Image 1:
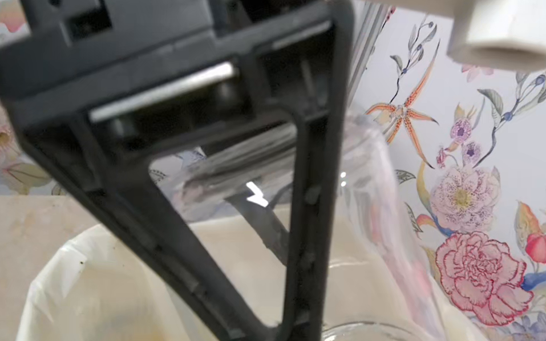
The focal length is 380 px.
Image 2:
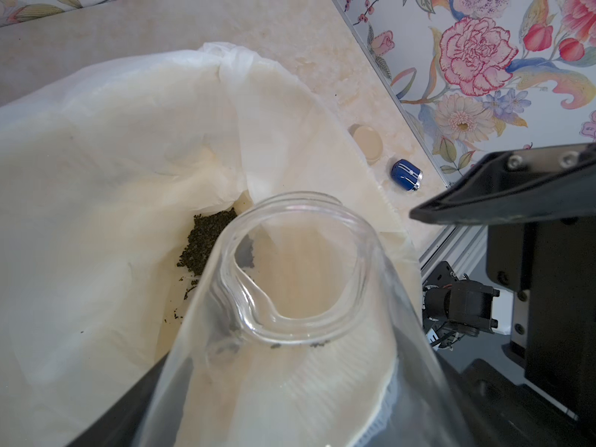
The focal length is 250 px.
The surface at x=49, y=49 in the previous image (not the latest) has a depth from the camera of 7.4 cm.
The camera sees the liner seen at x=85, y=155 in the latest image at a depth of 16.0 cm.
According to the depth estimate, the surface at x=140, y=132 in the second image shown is 17.7 cm from the camera.
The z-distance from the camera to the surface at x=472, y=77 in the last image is 53.1 cm.
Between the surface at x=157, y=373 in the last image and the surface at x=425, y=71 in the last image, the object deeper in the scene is the surface at x=425, y=71 in the last image.
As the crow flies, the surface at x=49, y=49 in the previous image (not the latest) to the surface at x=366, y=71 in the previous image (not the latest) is 84.0 cm.
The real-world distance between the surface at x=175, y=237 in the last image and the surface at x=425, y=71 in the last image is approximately 65.0 cm.
